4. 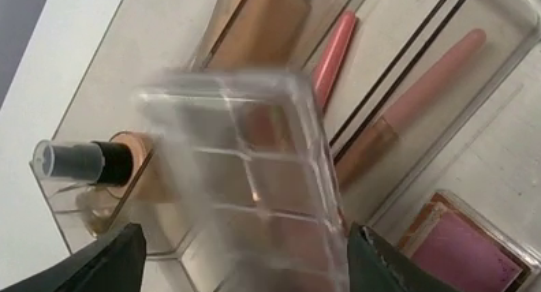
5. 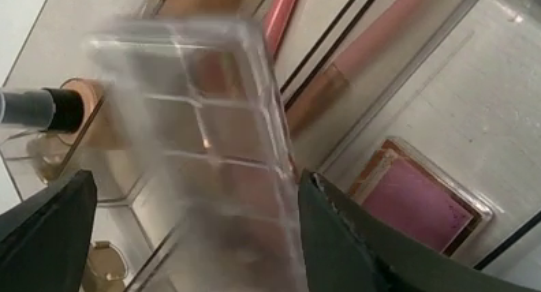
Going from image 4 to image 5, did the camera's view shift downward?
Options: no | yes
yes
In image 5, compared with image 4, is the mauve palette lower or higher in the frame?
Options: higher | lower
higher
